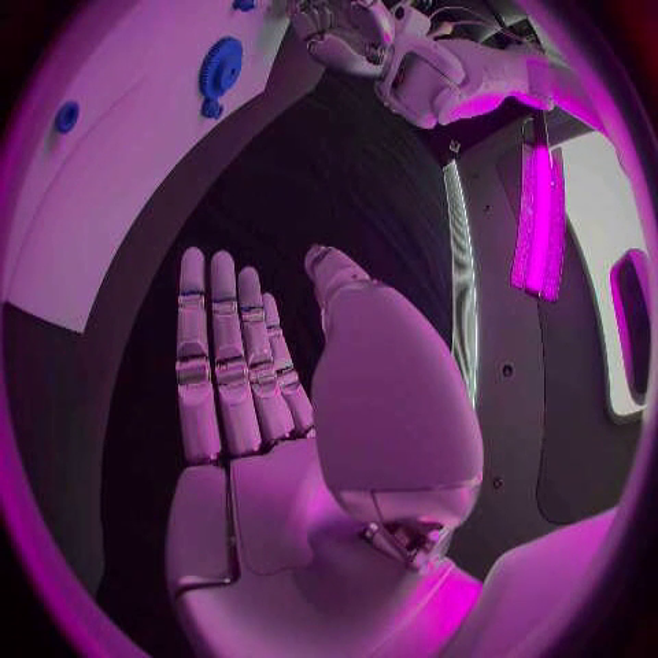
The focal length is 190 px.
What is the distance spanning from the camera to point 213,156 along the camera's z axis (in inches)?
8.39

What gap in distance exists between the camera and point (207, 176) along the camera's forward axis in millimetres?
230

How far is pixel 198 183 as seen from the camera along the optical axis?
0.704ft

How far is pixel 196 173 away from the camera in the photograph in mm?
197
